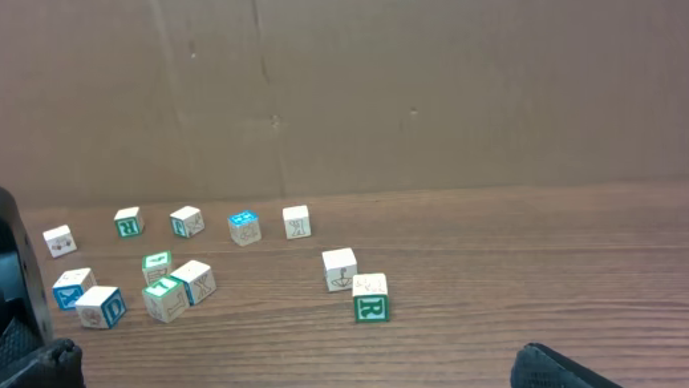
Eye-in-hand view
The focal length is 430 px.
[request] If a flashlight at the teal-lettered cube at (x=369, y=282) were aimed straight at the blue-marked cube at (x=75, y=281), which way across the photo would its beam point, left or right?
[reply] left
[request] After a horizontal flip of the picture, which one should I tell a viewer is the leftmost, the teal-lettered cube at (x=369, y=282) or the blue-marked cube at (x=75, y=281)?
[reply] the teal-lettered cube
